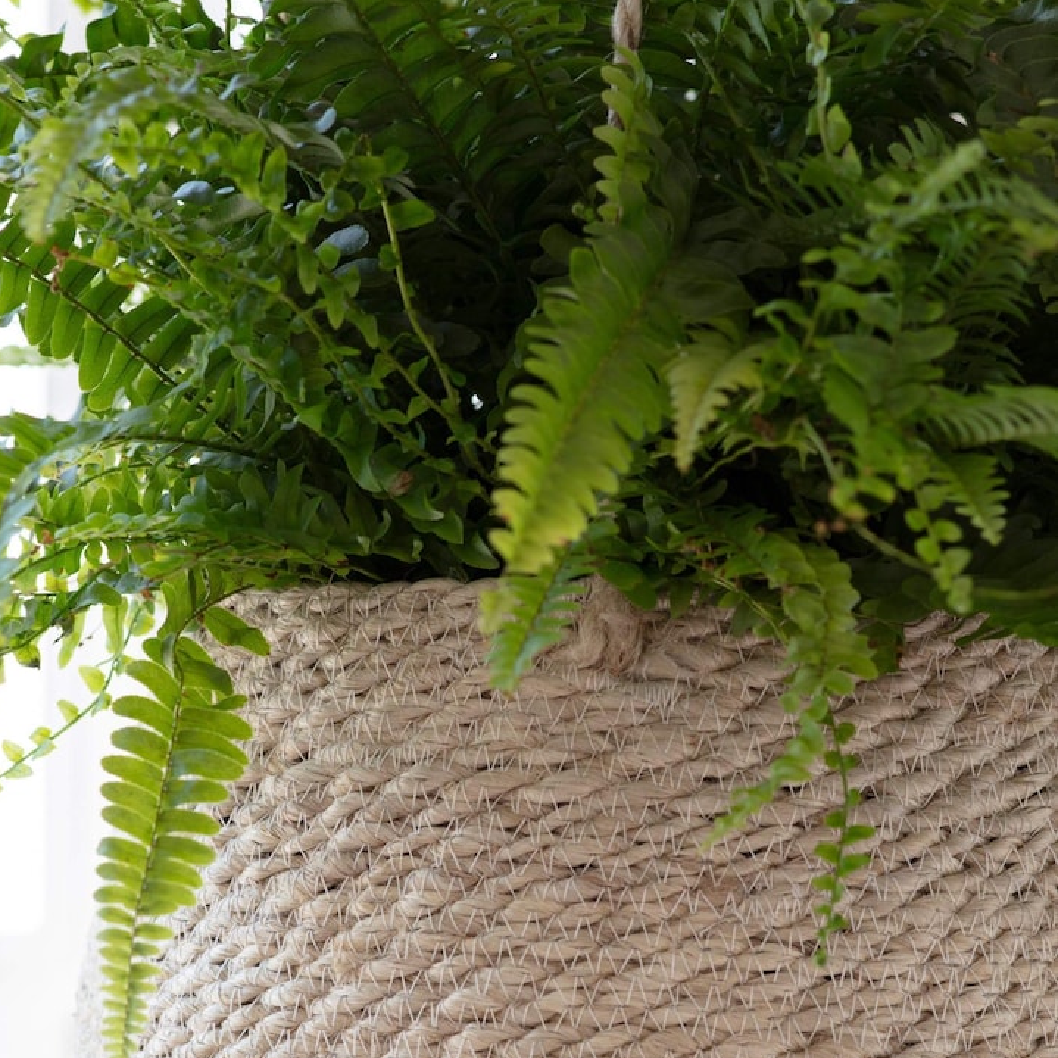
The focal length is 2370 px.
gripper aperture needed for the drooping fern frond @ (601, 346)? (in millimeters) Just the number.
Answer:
30
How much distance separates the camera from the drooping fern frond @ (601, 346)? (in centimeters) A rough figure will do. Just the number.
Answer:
52
